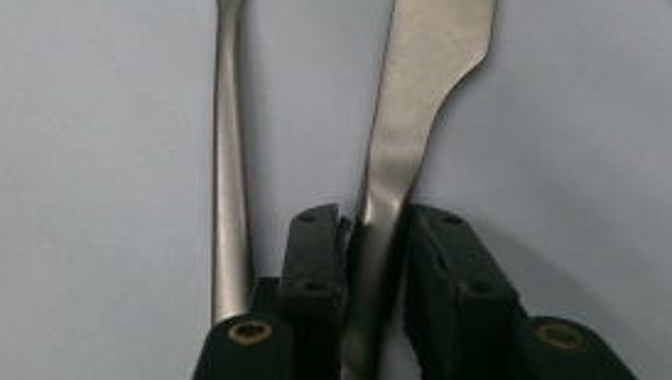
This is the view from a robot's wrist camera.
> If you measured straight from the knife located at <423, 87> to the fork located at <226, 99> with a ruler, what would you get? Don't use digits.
Four centimetres
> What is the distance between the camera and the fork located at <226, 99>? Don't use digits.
Eleven centimetres
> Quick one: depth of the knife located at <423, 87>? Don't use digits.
Ten centimetres
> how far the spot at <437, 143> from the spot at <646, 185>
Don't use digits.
Four centimetres
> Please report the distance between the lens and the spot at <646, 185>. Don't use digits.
Eleven centimetres
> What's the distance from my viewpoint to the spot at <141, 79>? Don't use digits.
Eleven centimetres
